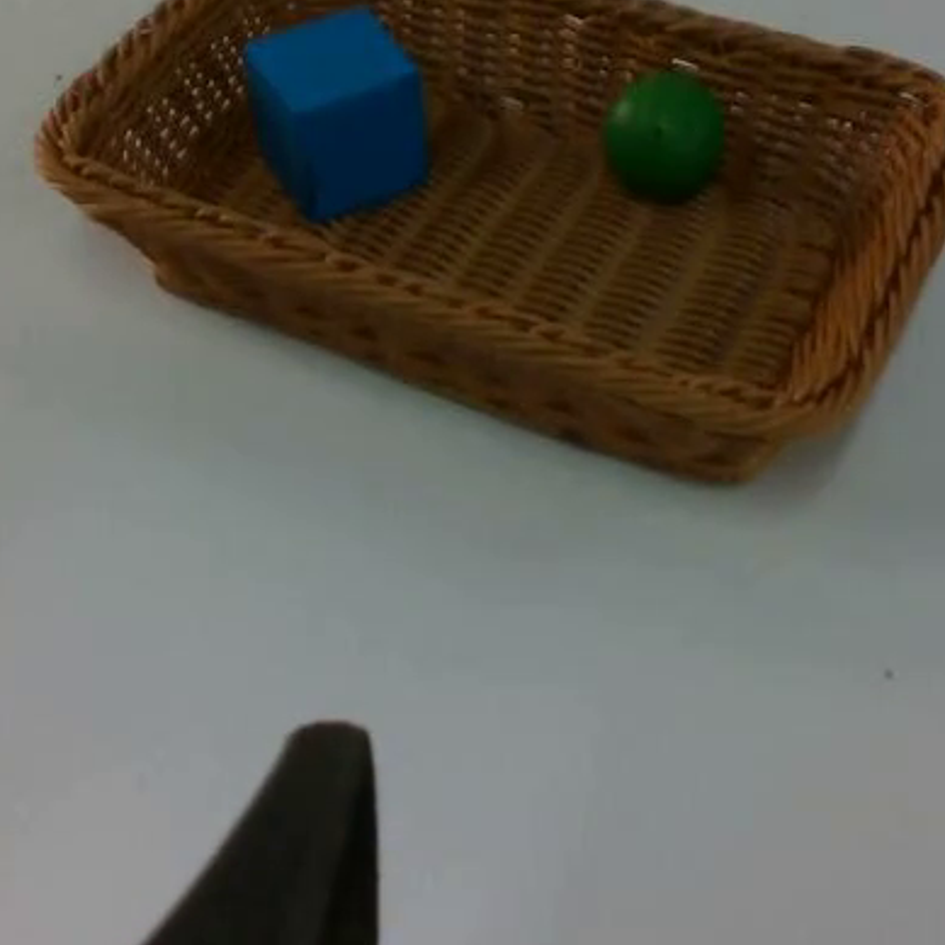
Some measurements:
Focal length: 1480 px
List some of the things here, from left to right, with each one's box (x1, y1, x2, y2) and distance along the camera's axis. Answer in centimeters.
blue cube: [243, 10, 428, 221]; 51.6 cm
green ball: [602, 70, 726, 204]; 52.9 cm

